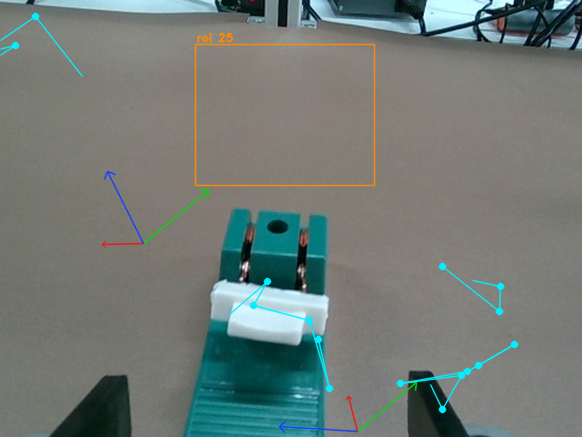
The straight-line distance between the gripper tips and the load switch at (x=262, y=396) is 0.7 inches.
